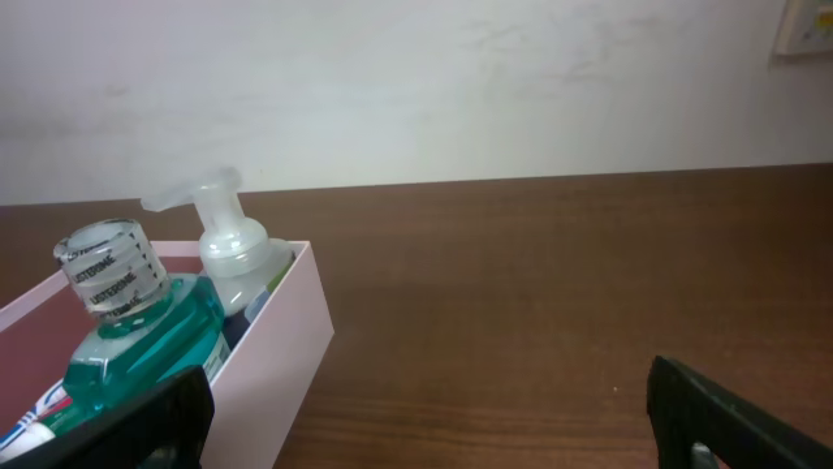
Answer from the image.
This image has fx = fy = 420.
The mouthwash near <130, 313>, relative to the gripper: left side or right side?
left
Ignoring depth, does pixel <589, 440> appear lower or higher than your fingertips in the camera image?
lower
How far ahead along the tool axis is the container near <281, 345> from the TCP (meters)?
0.148 meters
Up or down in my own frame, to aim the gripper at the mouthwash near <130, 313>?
down
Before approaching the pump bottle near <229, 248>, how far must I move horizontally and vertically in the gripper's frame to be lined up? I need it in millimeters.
112 millimeters left, 43 millimeters down
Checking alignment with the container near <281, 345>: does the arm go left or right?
left
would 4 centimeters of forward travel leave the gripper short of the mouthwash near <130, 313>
yep
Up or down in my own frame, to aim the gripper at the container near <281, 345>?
down
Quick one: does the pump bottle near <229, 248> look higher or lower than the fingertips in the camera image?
higher
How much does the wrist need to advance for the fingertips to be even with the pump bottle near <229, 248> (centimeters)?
15.6 centimeters
